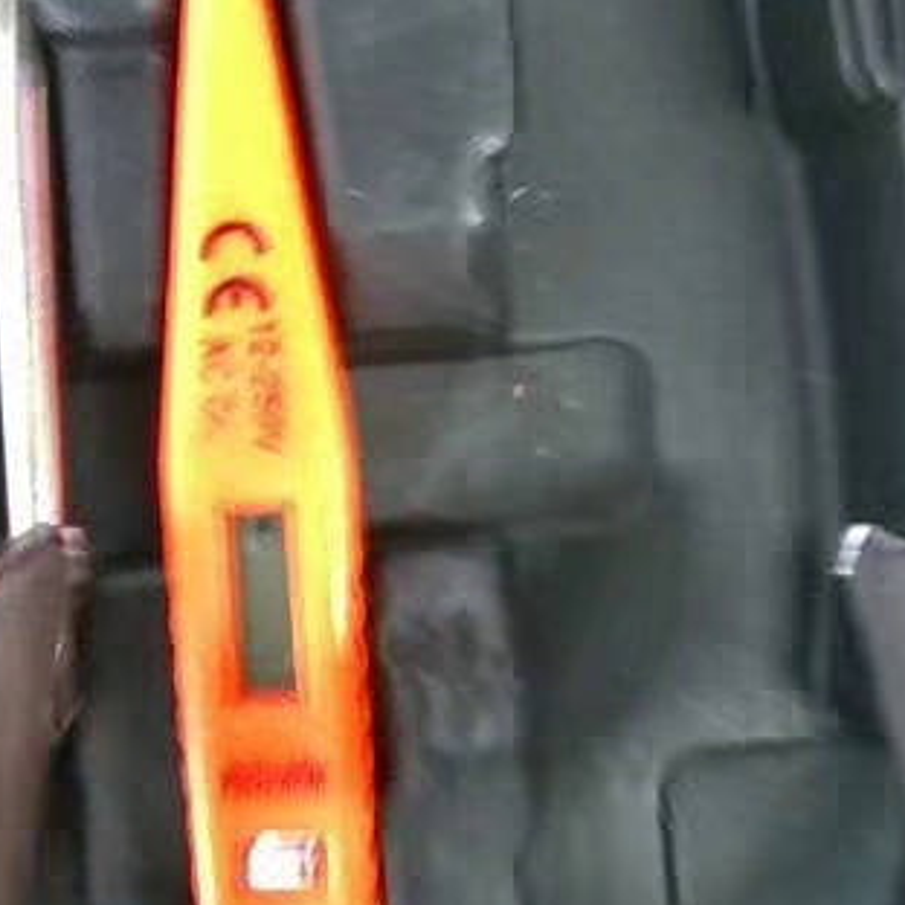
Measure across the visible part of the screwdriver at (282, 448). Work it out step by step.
True span ≈ 1.7 cm
Endpoints: (161, 455), (355, 445)
Apparent span = sqrt((355 - 161)^2 + (455 - 445)^2) = 194 px
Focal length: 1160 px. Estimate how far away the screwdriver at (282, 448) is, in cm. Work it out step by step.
Distance from the camera = focal length * true span / apparent span = 1160 * 1.7 / 194 = 10.2 cm
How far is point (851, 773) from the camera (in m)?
0.119
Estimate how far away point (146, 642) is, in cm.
10.6
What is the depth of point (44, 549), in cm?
9.8
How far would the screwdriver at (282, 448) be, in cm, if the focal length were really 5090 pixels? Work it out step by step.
Distance from the camera = focal length * true span / apparent span = 5090 * 1.7 / 194 = 44.6 cm
